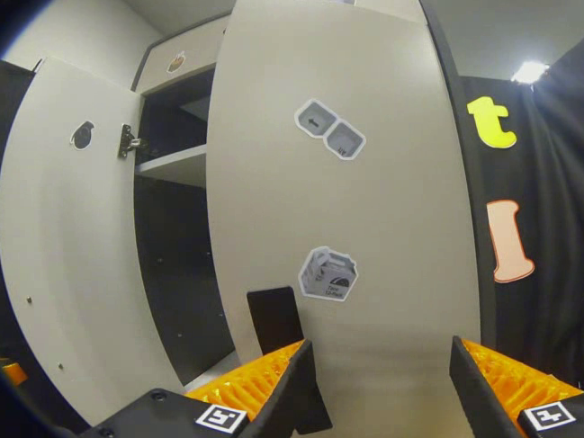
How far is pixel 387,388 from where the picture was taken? Somewhere near 24.2 cm.
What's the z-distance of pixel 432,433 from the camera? Close to 23.1 cm.
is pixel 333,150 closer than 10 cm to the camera No
